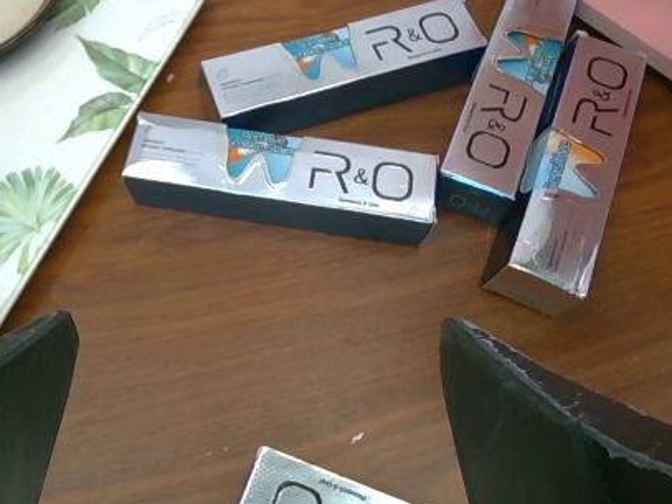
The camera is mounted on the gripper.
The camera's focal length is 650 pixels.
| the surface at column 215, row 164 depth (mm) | 377 |
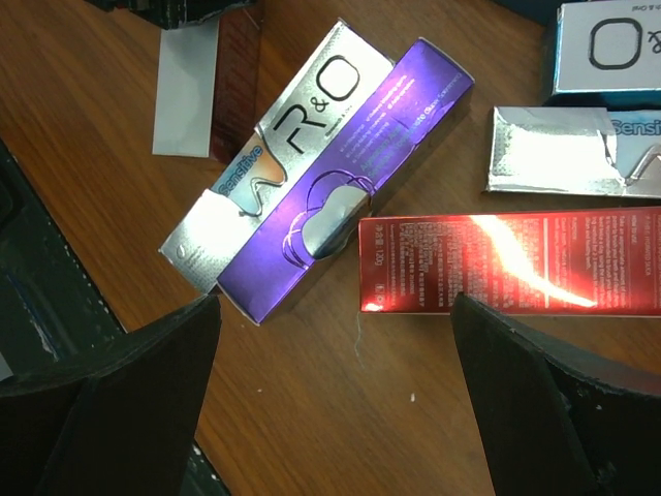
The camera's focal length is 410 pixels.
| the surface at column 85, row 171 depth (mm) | 331 |
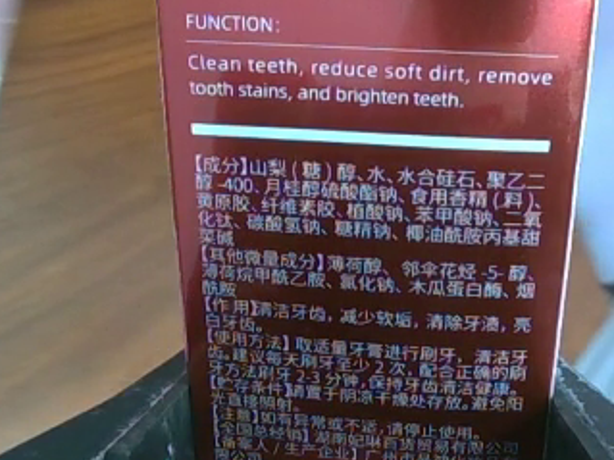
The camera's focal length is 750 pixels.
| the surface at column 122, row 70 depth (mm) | 366 |
